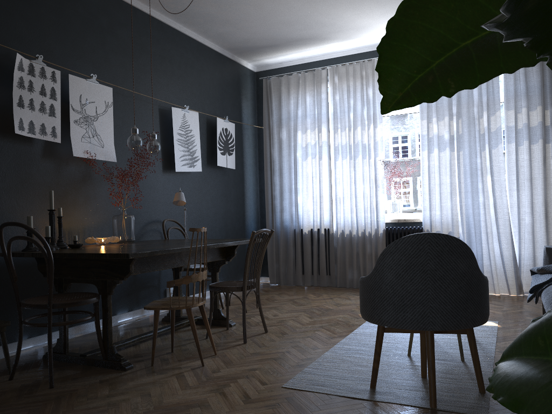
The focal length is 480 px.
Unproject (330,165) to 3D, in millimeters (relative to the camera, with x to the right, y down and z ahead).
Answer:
(687, -620, 5999)

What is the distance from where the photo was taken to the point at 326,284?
6.07 meters

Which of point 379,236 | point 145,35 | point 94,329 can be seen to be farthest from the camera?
point 379,236

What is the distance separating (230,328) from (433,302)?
83.6 inches

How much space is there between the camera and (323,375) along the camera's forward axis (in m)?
2.68

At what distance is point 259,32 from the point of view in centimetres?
541

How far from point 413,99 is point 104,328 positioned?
286 centimetres

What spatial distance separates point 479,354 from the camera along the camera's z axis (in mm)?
2985

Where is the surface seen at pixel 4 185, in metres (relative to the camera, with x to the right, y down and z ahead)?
(-1.89, -0.20, 3.32)

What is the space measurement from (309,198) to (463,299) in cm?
405

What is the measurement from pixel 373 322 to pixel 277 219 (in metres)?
4.08

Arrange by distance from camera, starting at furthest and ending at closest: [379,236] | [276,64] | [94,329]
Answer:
1. [276,64]
2. [379,236]
3. [94,329]

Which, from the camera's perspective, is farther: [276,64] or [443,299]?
[276,64]

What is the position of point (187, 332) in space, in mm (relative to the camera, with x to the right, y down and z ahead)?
(-711, 944, 3834)

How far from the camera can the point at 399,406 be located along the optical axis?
224 centimetres

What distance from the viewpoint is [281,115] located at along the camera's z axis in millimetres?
6361

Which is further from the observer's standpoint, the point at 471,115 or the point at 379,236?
the point at 379,236

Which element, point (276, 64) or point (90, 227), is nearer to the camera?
point (90, 227)

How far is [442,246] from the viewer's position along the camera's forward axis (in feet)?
7.07

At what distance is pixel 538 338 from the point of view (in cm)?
37

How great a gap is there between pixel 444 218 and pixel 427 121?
113 centimetres

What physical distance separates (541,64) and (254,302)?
3.91 meters

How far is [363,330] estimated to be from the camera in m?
3.72
